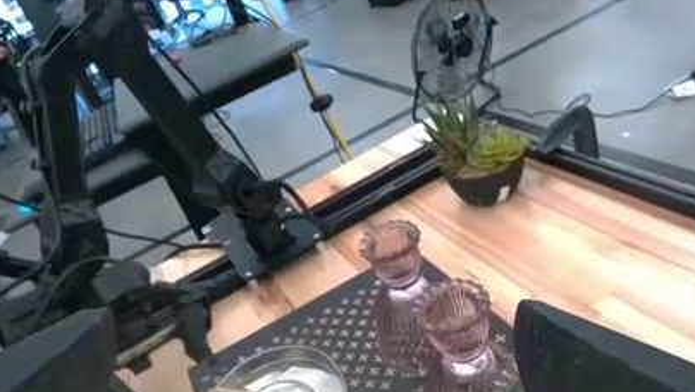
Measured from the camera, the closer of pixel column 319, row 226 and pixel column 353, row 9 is pixel column 319, row 226.
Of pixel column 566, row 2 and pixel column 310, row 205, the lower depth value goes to pixel column 310, row 205.
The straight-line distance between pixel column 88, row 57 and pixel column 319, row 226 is 0.388 m.
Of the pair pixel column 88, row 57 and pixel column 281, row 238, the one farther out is pixel column 281, row 238.
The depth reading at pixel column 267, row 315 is 0.695 m.
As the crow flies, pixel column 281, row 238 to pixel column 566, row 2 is 3.747 m.
